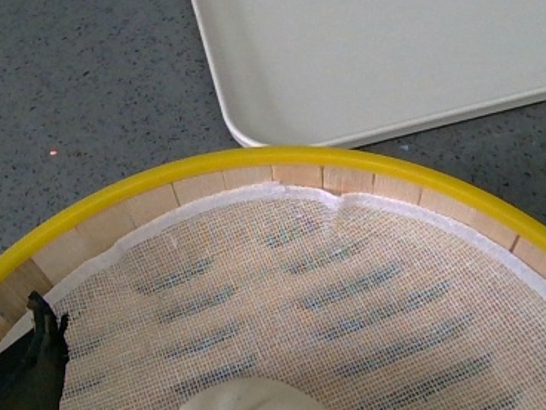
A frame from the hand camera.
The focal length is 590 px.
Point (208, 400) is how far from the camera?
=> Around 156 millimetres.
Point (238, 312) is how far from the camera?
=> Around 198 millimetres.
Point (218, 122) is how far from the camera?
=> Around 291 millimetres.
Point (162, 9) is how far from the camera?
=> Around 359 millimetres.
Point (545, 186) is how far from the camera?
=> Around 257 millimetres.
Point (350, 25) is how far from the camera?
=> Around 335 millimetres.
